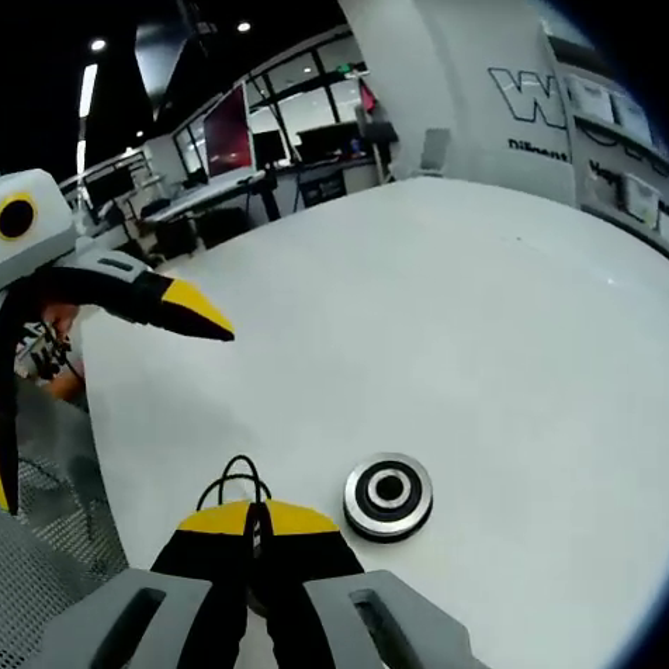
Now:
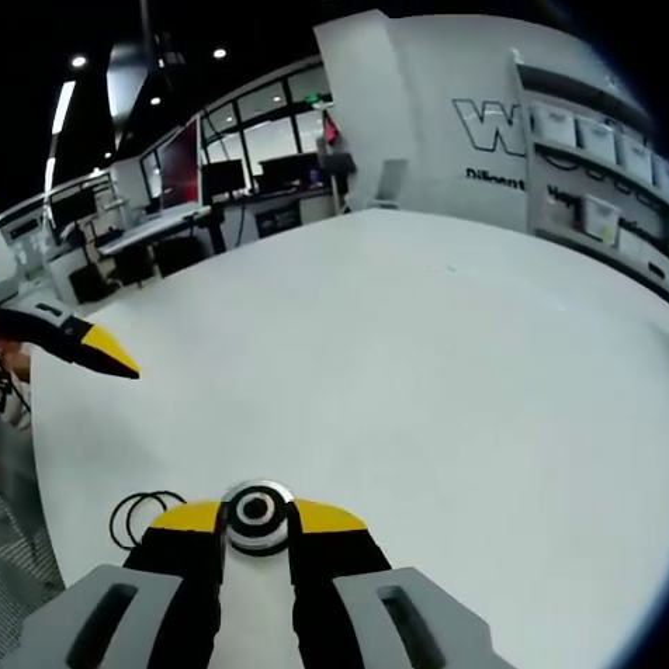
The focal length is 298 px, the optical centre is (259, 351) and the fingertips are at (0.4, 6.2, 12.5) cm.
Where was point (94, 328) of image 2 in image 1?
[176, 282]
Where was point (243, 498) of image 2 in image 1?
[374, 475]
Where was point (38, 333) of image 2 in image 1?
[103, 293]
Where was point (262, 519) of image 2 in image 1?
[397, 500]
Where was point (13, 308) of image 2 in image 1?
[71, 265]
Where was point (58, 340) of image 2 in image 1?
[130, 299]
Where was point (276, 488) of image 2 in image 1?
[407, 463]
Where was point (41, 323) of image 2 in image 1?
[108, 281]
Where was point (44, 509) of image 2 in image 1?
[106, 489]
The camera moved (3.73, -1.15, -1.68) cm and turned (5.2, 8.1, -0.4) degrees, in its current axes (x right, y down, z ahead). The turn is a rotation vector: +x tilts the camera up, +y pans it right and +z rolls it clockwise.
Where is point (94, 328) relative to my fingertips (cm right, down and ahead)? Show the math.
Match in image 1: (176, 282)
Lens distortion: too large to triangulate
Depth by eye ≈ 18.6 cm
Right of the camera ≈ -11.5 cm
Down from the camera ≈ -1.6 cm
From the fingertips = (right, down, depth) - fingertips = (-11.5, -1.6, 18.6) - (0.4, 6.2, 12.5) = (-11.9, -7.8, 6.1) cm
Between the fingers? no
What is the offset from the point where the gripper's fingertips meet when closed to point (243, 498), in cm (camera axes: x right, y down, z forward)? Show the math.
Match in image 1: (374, 475)
Lens distortion: too large to triangulate
Depth by eye ≈ 14.5 cm
Right of the camera ≈ -0.8 cm
Down from the camera ≈ 7.8 cm
From the fingertips = (right, down, depth) - fingertips = (-0.8, 7.8, 14.5) - (0.4, 6.2, 12.5) = (-1.2, 1.6, 2.0) cm
Between the fingers? no
